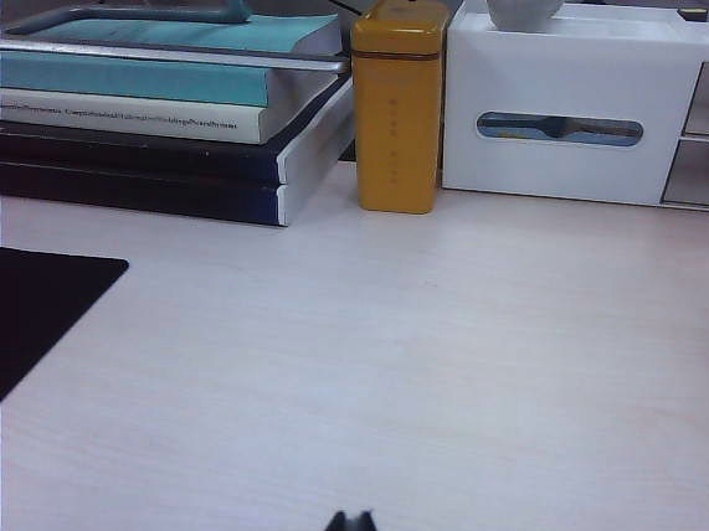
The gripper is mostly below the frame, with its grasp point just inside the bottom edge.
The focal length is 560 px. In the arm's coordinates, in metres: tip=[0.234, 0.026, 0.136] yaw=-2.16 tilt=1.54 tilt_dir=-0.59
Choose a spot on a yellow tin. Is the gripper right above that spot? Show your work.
Yellow tin: pixel (397, 104)
Spot straight below the gripper: below the image
Offset right in the image ~ -0.003 m
Offset up in the image ~ 0.339 m
Image right, in the arm's axes = (cos(yaw), sin(yaw)) = (cos(-2.16), sin(-2.16)) = (-0.556, -0.831)
Image up, in the arm's axes = (-sin(yaw), cos(yaw)) = (0.831, -0.556)
Move = offset right * image right + offset up * image up = -0.003 * (-0.556, -0.831) + 0.339 * (0.831, -0.556) = (0.283, -0.186) m
Target = tip + move = (0.234, 0.026) + (0.283, -0.186) = (0.517, -0.160) m
Length of the move = sqrt(0.283**2 + (-0.186)**2) = 0.339 m
Lined up (within 0.02 m)? 0.339 >= 0.02, so no
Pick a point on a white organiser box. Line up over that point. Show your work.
White organiser box: pixel (596, 104)
Spot straight below the gripper: below the image
Offset right in the image ~ 0.139 m
Offset up in the image ~ 0.359 m
Image right, in the arm's axes = (cos(yaw), sin(yaw)) = (cos(-2.16), sin(-2.16)) = (-0.556, -0.831)
Image up, in the arm's axes = (-sin(yaw), cos(yaw)) = (0.831, -0.556)
Move = offset right * image right + offset up * image up = 0.139 * (-0.556, -0.831) + 0.359 * (0.831, -0.556) = (0.221, -0.315) m
Target = tip + move = (0.234, 0.026) + (0.221, -0.315) = (0.455, -0.289) m
Length of the move = sqrt(0.221**2 + (-0.315)**2) = 0.385 m
Already lined up (within 0.02 m)? 0.385 >= 0.02, so no
